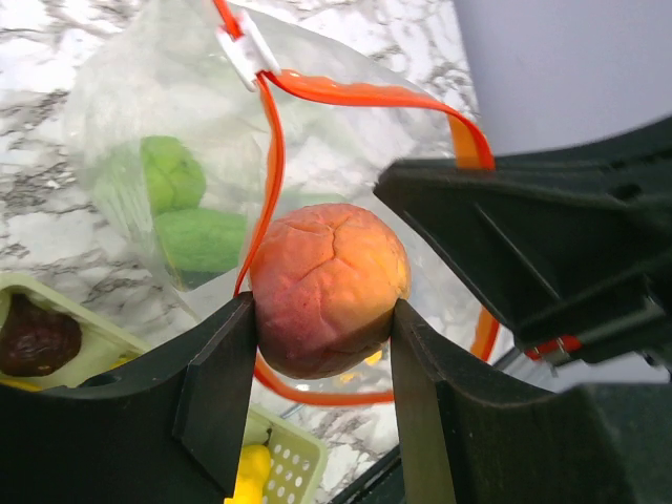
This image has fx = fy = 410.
| farther-by the point at (452, 289) vs the point at (206, 362) | 54.1 centimeters |
| far object the point at (541, 164) vs the point at (24, 193) | The point at (24, 193) |
| farthest of the point at (189, 363) and the point at (596, 477) | The point at (189, 363) |
| the point at (502, 194) depth (from camera) | 14.3 centimeters |
| Distance (the point at (502, 194), the point at (541, 164)) | 1.9 centimeters |
